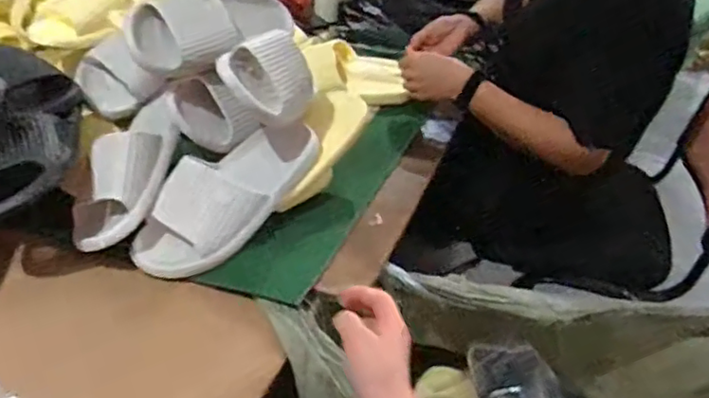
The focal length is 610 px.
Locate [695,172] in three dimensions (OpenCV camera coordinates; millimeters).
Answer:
(904, -69, 1628)

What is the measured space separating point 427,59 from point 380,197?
0.34 metres

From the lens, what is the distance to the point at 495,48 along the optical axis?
4.733 feet

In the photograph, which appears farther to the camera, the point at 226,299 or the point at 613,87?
the point at 613,87

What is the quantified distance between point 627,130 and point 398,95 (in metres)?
0.51

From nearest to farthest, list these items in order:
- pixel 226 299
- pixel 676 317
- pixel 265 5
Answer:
pixel 226 299, pixel 676 317, pixel 265 5

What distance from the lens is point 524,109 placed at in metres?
1.17

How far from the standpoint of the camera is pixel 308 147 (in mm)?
842

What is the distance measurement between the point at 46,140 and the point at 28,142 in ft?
0.06

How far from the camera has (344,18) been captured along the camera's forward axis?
1618mm

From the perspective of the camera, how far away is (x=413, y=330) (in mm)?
961

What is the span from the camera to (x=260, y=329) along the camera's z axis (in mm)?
664

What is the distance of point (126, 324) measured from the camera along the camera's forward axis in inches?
25.60

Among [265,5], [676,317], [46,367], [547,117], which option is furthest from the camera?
[547,117]

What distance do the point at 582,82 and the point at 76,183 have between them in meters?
0.99

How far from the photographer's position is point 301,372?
649 mm

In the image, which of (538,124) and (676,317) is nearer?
(676,317)

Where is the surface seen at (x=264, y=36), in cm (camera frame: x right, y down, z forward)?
(-11.8, -21.5, 81.0)

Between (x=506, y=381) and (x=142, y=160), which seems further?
(x=506, y=381)

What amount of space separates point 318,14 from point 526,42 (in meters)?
0.56

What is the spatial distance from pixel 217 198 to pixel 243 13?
32.9cm

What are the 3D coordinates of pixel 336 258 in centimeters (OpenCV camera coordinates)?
(-2.3, 7.4, 76.7)

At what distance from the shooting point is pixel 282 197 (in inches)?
31.74
